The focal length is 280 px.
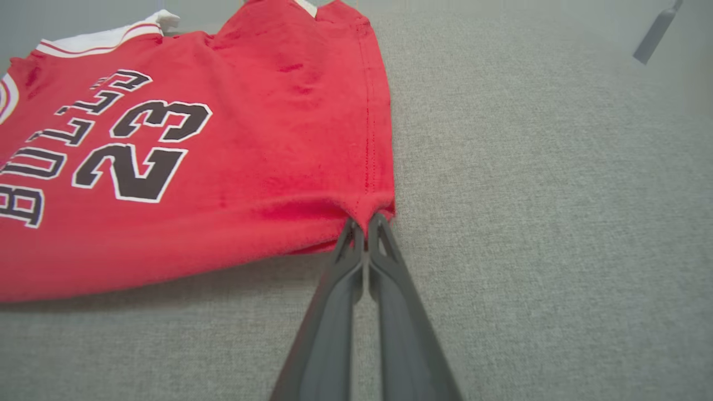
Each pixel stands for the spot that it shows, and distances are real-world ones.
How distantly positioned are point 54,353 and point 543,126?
308 mm

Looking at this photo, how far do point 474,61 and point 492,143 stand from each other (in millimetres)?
105

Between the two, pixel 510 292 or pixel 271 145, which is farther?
pixel 271 145

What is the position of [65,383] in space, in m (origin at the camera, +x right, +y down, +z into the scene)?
(-0.130, 0.083, 0.114)

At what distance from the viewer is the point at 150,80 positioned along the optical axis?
0.221 m

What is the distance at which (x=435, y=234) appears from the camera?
0.485 feet

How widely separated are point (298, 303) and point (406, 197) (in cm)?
8.2

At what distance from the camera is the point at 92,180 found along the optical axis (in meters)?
0.160

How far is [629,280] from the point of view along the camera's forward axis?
0.428 ft

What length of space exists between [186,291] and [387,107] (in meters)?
0.162

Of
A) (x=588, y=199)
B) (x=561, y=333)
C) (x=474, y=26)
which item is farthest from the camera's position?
(x=474, y=26)

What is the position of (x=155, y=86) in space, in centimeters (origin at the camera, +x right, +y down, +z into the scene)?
(-16.0, -9.1, 21.4)

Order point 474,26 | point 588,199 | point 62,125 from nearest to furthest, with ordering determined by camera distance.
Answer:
1. point 588,199
2. point 62,125
3. point 474,26

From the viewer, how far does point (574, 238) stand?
143 mm

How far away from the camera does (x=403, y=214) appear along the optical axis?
0.155m

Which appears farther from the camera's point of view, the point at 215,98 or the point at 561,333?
the point at 215,98

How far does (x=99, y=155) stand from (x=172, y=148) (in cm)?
4.9

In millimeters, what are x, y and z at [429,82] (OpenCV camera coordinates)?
(60, -96, 222)

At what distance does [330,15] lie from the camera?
273mm

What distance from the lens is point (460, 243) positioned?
0.474ft

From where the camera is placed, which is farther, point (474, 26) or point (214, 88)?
point (474, 26)

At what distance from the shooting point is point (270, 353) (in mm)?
119

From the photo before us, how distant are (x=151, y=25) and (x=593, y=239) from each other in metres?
0.431
